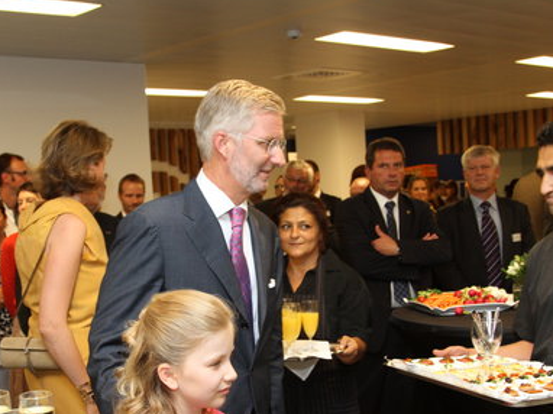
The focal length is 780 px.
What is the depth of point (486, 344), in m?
2.635
